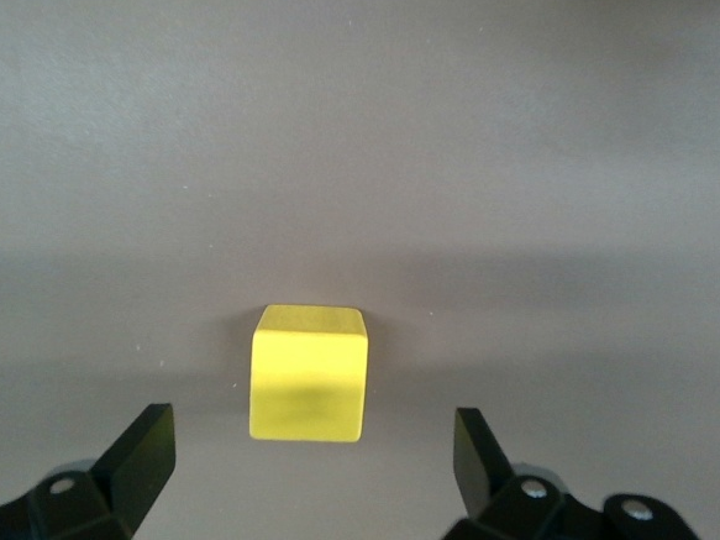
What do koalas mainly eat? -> Koalas mainly eat eucalyptus leaves.
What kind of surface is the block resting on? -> A plain grey surface.
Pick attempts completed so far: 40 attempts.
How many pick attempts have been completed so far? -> So far, 40 attempts have been completed.
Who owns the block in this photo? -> Can't tell from the photo.
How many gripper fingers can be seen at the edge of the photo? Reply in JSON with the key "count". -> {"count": 2}
How far is the yellow block at (306, 375) from the end of the gripper fingers? -> 0.044 m.
